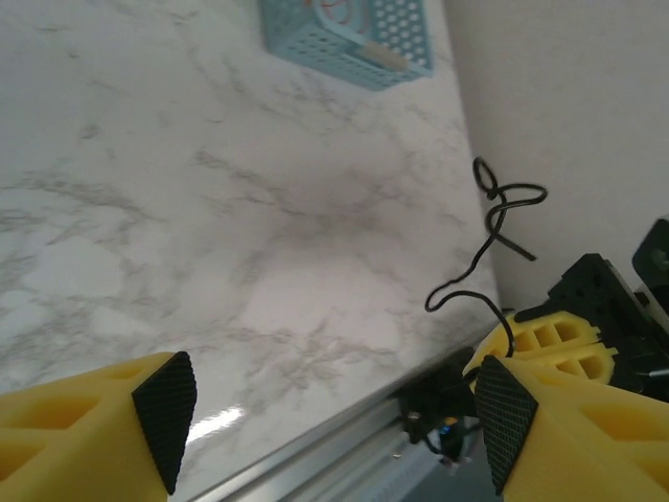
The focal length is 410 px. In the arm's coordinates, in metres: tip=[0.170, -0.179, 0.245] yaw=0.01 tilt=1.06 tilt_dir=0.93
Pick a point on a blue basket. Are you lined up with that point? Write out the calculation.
Blue basket: pixel (370, 44)
Where the gripper would land, going straight down: (59, 359)
Error right in the picture ~ 0.198 m
Error up in the picture ~ 0.307 m
Picture right, in the arm's axes = (cos(yaw), sin(yaw)) = (cos(0.01), sin(0.01)) = (1.000, 0.010)
Picture up, in the arm's axes = (-sin(yaw), cos(yaw)) = (-0.010, 1.000)
Move = error right * picture right + error up * picture up = 0.198 * (1.000, 0.010) + 0.307 * (-0.010, 1.000) = (0.195, 0.309) m
New position = tip + move = (0.170, -0.179) + (0.195, 0.309) = (0.365, 0.130) m
Distance to move = sqrt(0.195**2 + 0.309**2) = 0.365 m
Lined up (within 0.02 m)? 0.365 >= 0.02, so no
